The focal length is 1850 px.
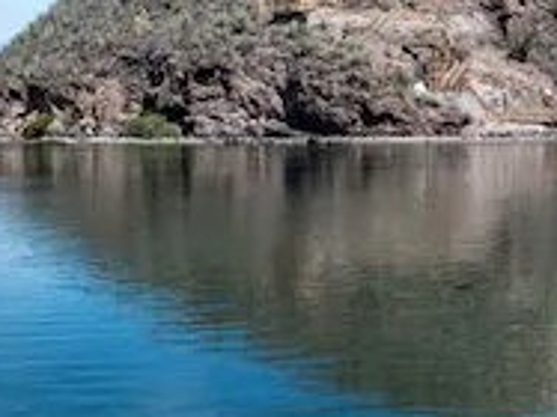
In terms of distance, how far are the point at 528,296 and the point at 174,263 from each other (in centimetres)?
966

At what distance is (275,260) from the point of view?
38.6 m

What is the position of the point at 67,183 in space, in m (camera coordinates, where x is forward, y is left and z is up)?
(71.89, 7.99, 0.98)

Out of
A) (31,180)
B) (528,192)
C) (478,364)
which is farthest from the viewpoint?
(31,180)

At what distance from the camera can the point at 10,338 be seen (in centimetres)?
2843

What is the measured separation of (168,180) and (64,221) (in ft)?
69.0

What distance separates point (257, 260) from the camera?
3867 cm

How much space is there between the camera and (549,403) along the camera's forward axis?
2130 cm

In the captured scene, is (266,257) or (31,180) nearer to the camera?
(266,257)

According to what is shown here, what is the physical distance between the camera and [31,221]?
169ft

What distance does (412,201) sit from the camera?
57.0 m

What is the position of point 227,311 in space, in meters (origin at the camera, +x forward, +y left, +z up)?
(30.63, 0.81, -1.68)

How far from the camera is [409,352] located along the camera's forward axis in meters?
25.5

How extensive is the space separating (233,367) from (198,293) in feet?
28.3

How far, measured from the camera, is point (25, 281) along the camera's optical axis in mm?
36177

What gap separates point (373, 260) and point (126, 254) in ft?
19.1

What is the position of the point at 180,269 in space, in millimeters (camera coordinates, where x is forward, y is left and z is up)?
(37406, 1935, -1211)

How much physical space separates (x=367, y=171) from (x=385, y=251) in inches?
1429

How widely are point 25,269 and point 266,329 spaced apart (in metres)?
11.3

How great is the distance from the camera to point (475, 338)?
2665cm

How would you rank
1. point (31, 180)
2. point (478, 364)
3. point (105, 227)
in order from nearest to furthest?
point (478, 364) → point (105, 227) → point (31, 180)

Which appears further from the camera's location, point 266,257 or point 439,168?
point 439,168

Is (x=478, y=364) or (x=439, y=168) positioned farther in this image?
(x=439, y=168)
